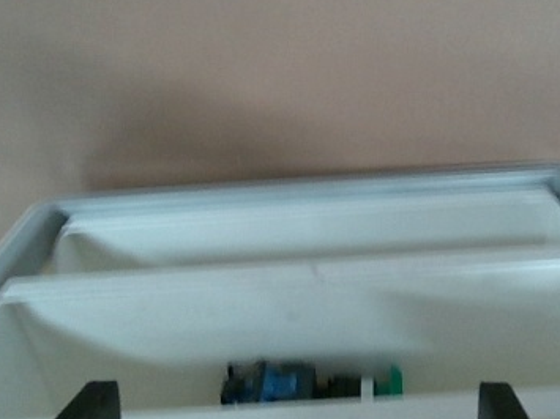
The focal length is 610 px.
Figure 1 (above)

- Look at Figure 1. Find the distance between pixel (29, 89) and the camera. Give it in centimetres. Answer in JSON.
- {"result_cm": 31.5}
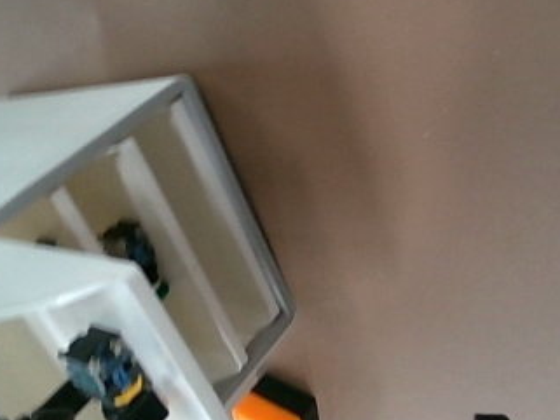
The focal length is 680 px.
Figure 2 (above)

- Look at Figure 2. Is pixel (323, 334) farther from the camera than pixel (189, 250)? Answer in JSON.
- {"result": true}
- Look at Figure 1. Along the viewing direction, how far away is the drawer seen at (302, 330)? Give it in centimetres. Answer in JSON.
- {"result_cm": 26.1}
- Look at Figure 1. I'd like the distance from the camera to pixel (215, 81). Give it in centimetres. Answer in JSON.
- {"result_cm": 30.3}
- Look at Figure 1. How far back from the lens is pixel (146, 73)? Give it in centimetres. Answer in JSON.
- {"result_cm": 30.5}
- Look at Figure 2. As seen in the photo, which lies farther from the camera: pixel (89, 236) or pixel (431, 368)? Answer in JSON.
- {"result": "pixel (431, 368)"}
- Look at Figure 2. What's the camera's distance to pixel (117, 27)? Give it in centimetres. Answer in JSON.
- {"result_cm": 61.6}
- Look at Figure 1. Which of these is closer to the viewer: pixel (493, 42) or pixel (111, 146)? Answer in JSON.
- {"result": "pixel (493, 42)"}
